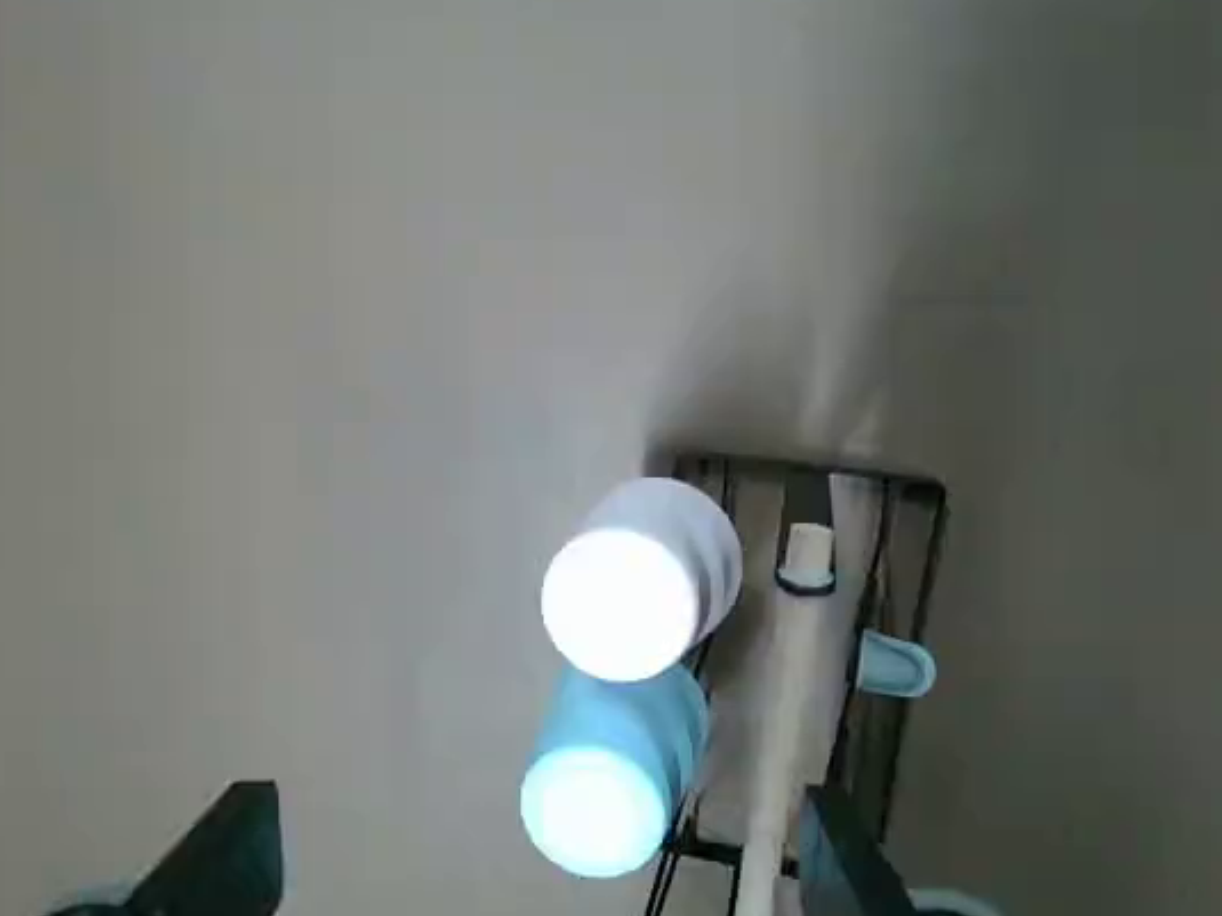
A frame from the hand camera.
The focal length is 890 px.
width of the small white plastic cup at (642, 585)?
0.057 m
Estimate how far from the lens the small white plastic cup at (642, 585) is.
0.309 m
